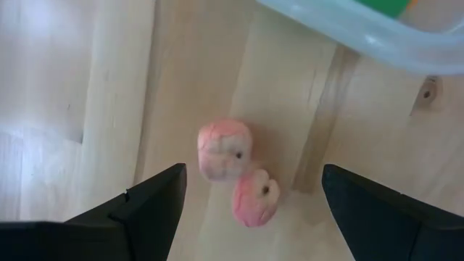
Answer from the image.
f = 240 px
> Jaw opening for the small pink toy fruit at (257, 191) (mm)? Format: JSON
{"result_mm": 25}
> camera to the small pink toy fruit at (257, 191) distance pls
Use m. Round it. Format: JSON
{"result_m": 0.13}
